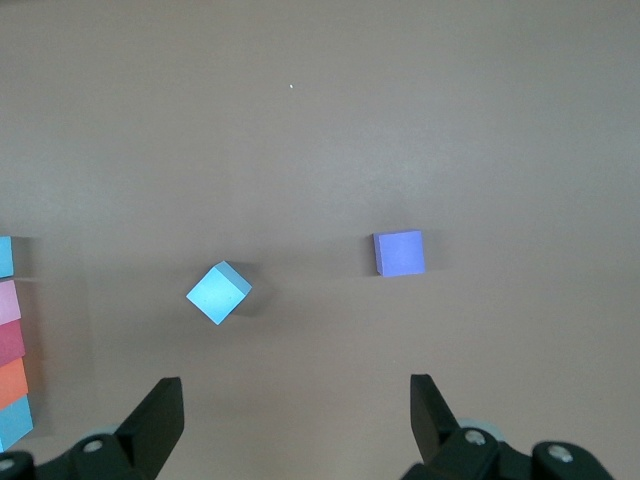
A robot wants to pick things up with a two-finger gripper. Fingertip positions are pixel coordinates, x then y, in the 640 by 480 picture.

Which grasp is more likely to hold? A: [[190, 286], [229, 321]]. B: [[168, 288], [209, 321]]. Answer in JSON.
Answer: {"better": "A", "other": "misses"}

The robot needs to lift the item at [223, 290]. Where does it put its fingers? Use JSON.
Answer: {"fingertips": [[201, 271], [242, 309]]}

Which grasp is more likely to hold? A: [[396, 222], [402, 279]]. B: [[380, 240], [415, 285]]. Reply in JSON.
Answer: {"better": "A", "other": "finger_hits_object"}

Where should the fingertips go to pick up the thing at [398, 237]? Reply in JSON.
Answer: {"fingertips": [[370, 253], [424, 249]]}

